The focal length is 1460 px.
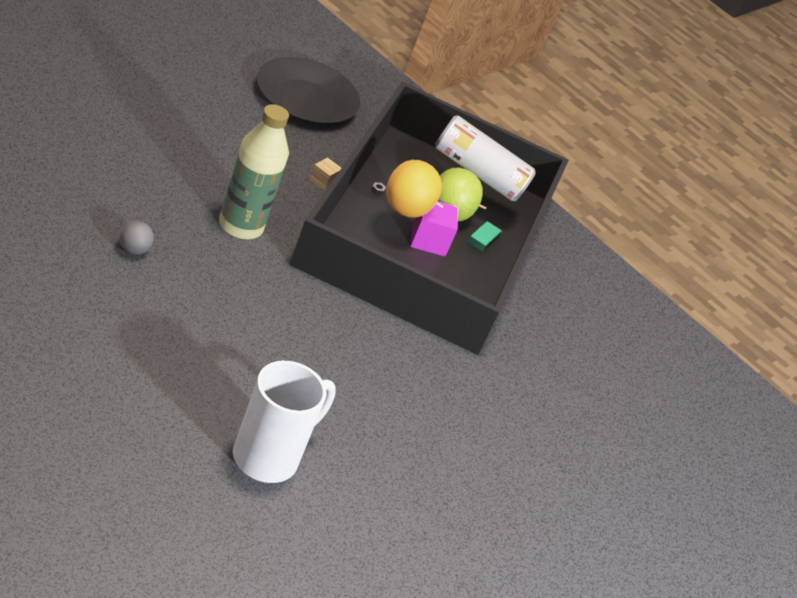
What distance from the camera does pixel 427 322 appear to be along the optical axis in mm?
1800

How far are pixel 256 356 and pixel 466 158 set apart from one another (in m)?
0.450

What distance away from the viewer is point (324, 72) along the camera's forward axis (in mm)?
2129

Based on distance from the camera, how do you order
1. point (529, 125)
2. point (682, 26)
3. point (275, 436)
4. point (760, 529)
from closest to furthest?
point (275, 436) → point (760, 529) → point (529, 125) → point (682, 26)

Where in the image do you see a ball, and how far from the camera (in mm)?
(136, 237), 1718 mm

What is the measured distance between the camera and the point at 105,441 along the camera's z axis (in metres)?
1.524

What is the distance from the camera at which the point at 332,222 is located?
190.2 centimetres

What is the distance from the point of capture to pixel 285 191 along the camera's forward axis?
1.923m

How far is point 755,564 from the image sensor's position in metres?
1.690

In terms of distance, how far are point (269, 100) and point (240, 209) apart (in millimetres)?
313

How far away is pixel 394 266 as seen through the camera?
176.7 centimetres

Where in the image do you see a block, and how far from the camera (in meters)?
[485, 236], 1.959 meters

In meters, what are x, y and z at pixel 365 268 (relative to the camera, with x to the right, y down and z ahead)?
(-0.040, -0.037, 1.783)

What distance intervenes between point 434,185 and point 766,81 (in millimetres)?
2653

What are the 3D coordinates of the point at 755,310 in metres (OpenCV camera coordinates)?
(0.830, 0.026, 3.403)

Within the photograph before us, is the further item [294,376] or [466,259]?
[466,259]

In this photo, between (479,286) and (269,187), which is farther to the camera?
(479,286)

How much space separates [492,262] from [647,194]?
175.7 centimetres

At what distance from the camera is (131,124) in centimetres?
192.4
